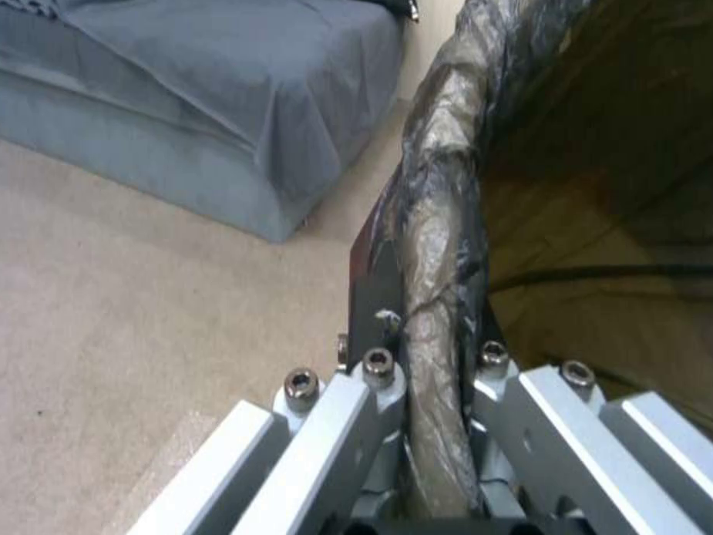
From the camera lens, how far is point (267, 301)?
72.1 cm

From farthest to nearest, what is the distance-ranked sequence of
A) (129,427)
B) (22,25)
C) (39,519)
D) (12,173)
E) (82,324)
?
(12,173), (22,25), (82,324), (129,427), (39,519)

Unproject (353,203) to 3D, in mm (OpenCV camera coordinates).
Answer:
(-6, -118, 949)

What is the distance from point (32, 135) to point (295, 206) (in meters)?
0.792

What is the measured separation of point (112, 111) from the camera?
849 millimetres

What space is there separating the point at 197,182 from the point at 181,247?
0.115 metres

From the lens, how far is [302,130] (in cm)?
67.7

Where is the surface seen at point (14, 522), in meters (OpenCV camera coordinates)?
(-0.415, 0.232, 0.462)

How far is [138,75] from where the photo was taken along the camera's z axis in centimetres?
74.8

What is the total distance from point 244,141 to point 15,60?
2.006 ft

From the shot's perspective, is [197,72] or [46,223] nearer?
[197,72]

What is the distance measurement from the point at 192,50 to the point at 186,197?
0.906 feet

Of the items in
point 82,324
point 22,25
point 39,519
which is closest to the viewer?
point 39,519

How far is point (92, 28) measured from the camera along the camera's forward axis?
2.465ft

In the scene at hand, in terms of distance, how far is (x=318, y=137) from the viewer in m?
0.695

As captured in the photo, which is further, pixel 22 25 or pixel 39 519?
pixel 22 25

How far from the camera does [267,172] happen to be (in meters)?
0.684

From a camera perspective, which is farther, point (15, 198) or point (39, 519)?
point (15, 198)

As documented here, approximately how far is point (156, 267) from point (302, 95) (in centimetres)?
40.0

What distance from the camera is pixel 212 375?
0.608 meters

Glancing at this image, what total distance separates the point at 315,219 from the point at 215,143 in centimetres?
25.1

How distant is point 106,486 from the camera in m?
0.492

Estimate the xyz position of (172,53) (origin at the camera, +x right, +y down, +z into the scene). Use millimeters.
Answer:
(-334, -292, 696)
